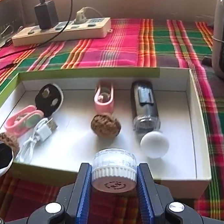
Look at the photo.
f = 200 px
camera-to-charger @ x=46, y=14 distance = 41 centimeters.
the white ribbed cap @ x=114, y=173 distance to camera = 10 centimeters.
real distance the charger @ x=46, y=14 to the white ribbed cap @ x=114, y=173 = 44 centimeters.
